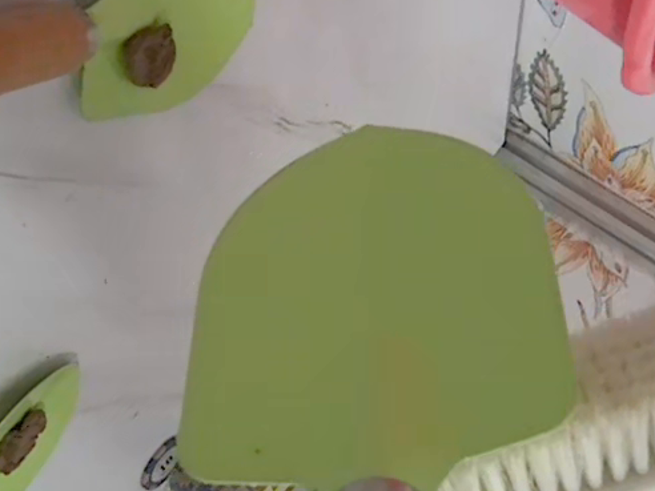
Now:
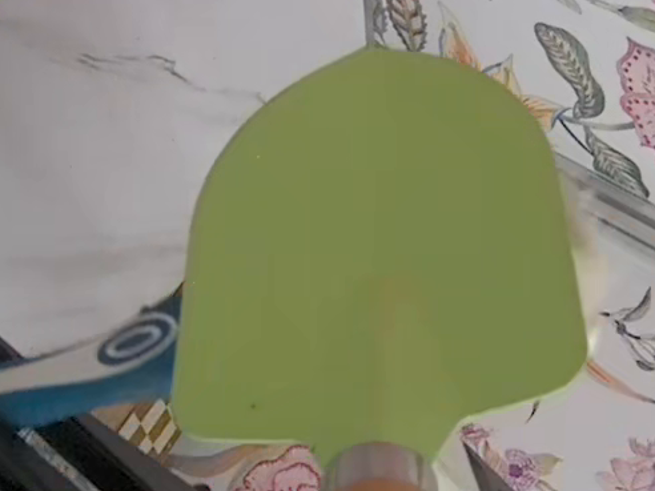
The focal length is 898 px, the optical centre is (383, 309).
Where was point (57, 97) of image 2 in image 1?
[254, 157]
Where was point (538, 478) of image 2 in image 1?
out of view
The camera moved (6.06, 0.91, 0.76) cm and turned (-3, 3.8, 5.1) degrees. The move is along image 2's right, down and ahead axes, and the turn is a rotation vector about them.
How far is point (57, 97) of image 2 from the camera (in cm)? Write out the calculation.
Same point in image 1: (254, 157)
Lens distortion: small, but non-square pixels can throw off triangulation
Depth by eye ~ 46.8 cm
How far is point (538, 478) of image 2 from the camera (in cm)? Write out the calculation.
Same point in image 1: out of view, so can't triangulate
Depth by eye ~ 83.9 cm
